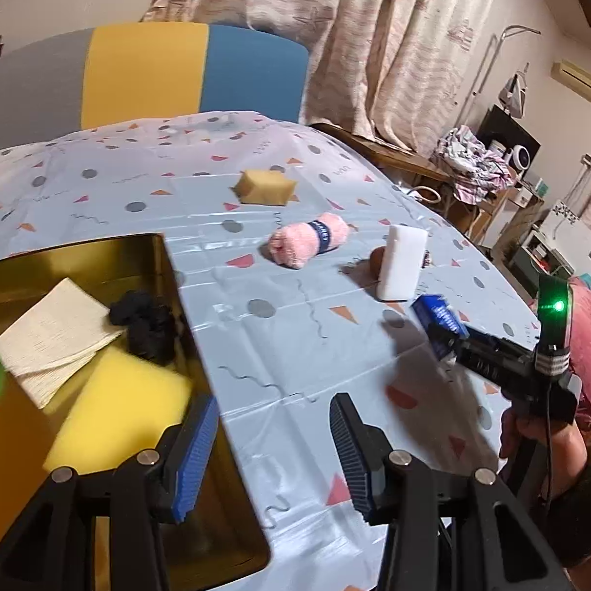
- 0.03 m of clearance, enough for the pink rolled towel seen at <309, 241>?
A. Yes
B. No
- B
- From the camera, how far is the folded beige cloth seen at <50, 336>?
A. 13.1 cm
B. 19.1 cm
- B
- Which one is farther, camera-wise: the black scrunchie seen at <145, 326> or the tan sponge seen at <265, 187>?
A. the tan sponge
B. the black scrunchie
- A
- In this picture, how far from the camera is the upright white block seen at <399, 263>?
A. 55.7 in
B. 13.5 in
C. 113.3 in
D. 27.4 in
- B
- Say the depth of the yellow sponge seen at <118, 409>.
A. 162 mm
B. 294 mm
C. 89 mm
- A
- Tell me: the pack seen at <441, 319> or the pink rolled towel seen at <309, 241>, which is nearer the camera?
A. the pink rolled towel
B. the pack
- B
